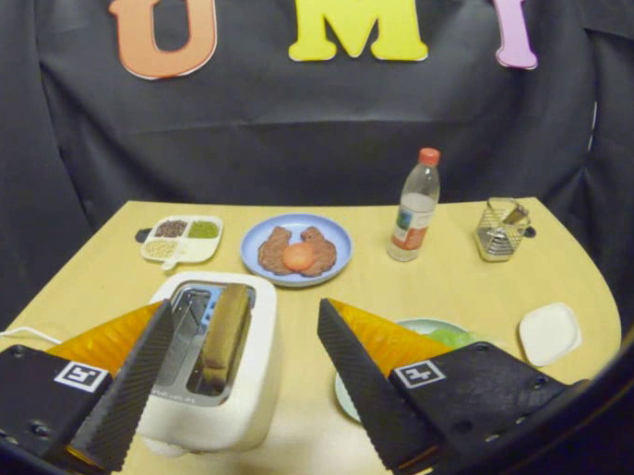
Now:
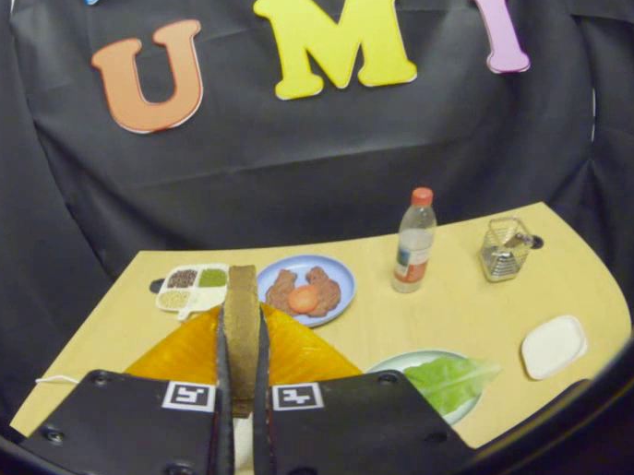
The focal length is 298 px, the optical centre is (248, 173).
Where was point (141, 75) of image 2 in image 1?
[157, 23]
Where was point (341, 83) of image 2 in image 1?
[354, 52]
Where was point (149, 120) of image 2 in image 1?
[157, 67]
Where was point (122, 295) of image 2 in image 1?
[104, 243]
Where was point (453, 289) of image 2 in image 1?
[449, 262]
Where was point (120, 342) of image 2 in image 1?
[96, 293]
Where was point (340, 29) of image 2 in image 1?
[360, 2]
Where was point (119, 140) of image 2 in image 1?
[124, 85]
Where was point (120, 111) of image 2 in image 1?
[129, 56]
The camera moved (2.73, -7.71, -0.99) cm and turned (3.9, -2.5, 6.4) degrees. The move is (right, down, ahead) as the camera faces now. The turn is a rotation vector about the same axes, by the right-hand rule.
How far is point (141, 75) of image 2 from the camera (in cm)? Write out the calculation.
Same point in image 1: (157, 23)
Lens distortion: too large to triangulate
Depth by eye ≈ 72.0 cm
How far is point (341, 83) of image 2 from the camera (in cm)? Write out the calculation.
Same point in image 1: (354, 52)
Lens distortion: too large to triangulate
Depth by eye ≈ 67.8 cm
